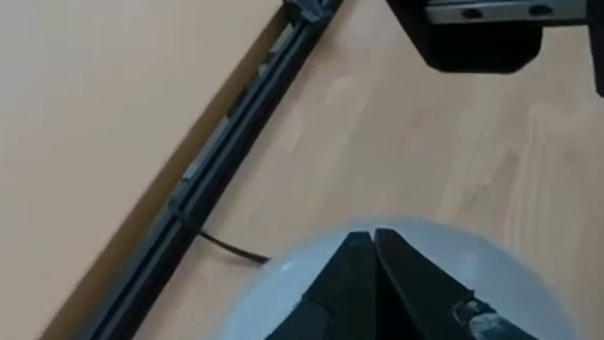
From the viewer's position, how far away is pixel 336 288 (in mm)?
77

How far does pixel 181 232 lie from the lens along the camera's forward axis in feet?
1.266

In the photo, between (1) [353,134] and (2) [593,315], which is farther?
(1) [353,134]

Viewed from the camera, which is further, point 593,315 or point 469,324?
point 593,315

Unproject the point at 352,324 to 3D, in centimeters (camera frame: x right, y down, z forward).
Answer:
(0.7, 2.0, 6.6)

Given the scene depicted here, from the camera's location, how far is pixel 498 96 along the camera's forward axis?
0.389 meters

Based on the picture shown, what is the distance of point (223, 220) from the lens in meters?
0.397

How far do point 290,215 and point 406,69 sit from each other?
170 mm

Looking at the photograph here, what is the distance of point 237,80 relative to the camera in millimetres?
496

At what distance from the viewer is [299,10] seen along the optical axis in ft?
1.675

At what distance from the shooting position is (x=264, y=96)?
0.463 meters

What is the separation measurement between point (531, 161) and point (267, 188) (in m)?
0.193

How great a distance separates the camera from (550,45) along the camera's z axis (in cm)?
40.4

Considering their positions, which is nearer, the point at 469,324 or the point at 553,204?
the point at 469,324

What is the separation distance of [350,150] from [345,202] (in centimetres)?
5.1

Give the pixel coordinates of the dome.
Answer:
[498,280]

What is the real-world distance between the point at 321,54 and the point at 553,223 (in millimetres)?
274

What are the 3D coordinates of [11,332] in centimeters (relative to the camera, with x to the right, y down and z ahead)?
(-21.0, 11.8, 38.2)
